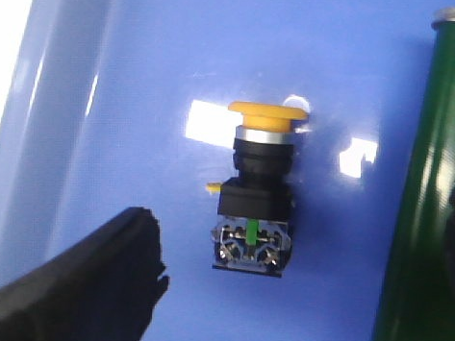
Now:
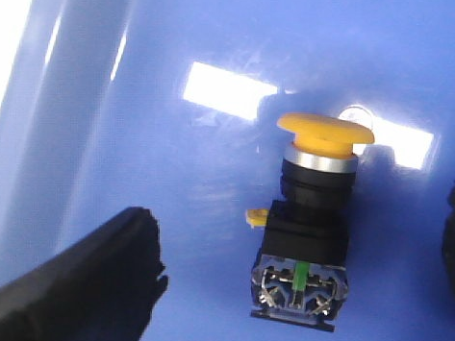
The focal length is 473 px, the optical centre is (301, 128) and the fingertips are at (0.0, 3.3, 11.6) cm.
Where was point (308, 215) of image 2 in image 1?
[254, 180]
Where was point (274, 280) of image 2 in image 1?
[231, 237]
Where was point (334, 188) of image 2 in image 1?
[274, 156]
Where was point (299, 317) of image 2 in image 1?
[252, 266]
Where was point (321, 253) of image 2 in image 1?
[267, 211]
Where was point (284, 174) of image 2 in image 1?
[236, 150]
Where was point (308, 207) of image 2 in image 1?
[254, 173]
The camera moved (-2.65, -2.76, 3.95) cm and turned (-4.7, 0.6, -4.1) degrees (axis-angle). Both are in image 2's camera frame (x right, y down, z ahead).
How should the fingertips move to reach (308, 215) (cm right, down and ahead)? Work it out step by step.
Same point in image 1: (254, 180)
Lens distortion: small
Corrected for the turn = (254, 180) rotated by (4.7, -0.6, 4.1) degrees = (247, 137)
Parallax in y = 137 - 215 = -78 px
Pixels from centre = 137 - 128 = 9 px
Depth = (focal length * move down - pixels from centre * move ahead) / parallax = (473 * (-2.76) - 9 * 3.95) / (-78) = (-1305.48 - 35.55) / (-78) = -1341.03 / (-78) = 17.2 cm
Right of the camera = (x - centre x) * depth / focal length = (308 - 301) * 17.2 / 473 = 0.3 cm
Down from the camera = (y - centre y) * depth / focal length = (215 - 128) * 17.2 / 473 = 3.2 cm
From the fingertips = (right, down, depth) - fingertips = (0.3, 3.2, 17.2) - (0.0, 3.3, 11.6) = (0.3, -0.1, 5.6) cm
Would closing now pinch that exact spot? no
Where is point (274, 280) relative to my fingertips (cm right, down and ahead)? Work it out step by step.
Same point in image 1: (231, 237)
Lens distortion: small
Corrected for the turn = (231, 237) rotated by (4.7, -0.6, 4.1) degrees = (221, 192)
Parallax in y = 192 - 280 = -88 px
Pixels from centre = 192 - 128 = 64 px
Depth = (focal length * move down - pixels from centre * move ahead) / parallax = (473 * (-2.76) - 64 * 3.95) / (-88) = (-1305.48 - 252.8) / (-88) = -1558.28 / (-88) = 17.7 cm
Right of the camera = (x - centre x) * depth / focal length = (274 - 301) * 17.7 / 473 = -1.0 cm
Down from the camera = (y - centre y) * depth / focal length = (280 - 128) * 17.7 / 473 = 5.7 cm
From the fingertips = (right, down, depth) - fingertips = (-1.0, 5.7, 17.7) - (0.0, 3.3, 11.6) = (-1.0, 2.4, 6.1) cm
Would closing now pinch that exact spot? no
